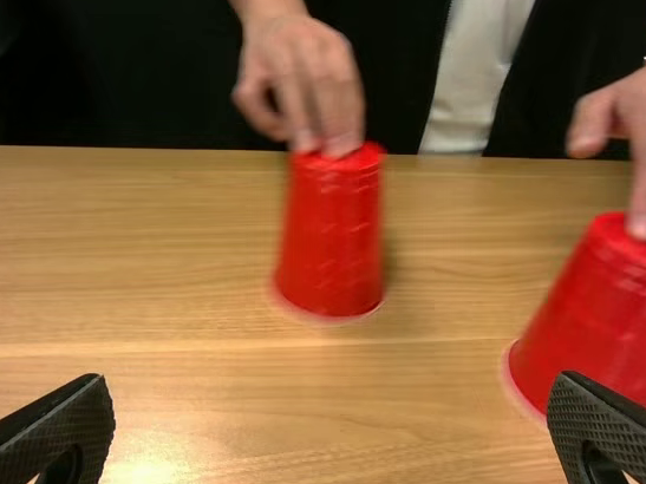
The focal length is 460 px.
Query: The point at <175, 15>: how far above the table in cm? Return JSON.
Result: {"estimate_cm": 15.1}
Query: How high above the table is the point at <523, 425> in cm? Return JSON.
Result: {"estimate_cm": 0.0}
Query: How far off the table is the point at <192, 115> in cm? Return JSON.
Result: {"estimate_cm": 3.0}
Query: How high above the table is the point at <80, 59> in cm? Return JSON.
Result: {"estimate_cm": 9.3}
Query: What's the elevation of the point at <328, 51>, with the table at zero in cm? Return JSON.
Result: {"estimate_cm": 17.0}
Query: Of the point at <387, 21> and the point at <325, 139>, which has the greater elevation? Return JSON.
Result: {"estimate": "point at <387, 21>"}
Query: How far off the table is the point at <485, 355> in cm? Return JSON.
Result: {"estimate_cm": 0.0}
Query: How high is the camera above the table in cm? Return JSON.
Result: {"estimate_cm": 22.9}
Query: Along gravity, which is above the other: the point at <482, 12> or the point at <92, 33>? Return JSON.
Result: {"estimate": "point at <482, 12>"}
